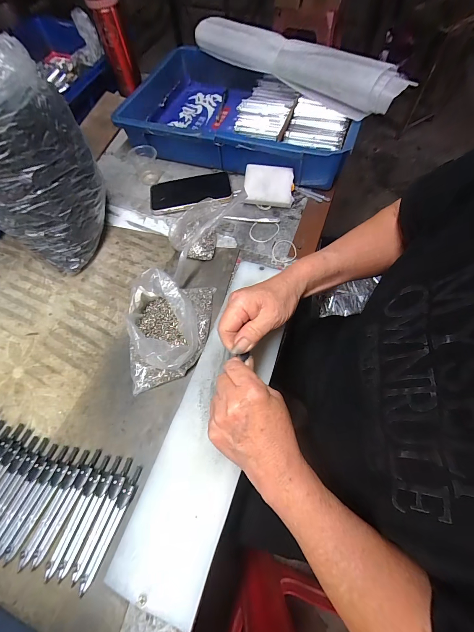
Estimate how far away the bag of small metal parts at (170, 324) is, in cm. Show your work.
Edges: (158, 269), (134, 395)
True span ≈ 16.8 cm
Span in pixels = √((158 - 134)² + (395 - 269)²) = 128 px
Focal length ≈ 290 px
Depth = focal length · true span / span in pixels = 290 · 16.8 / 128 = 38.1 cm
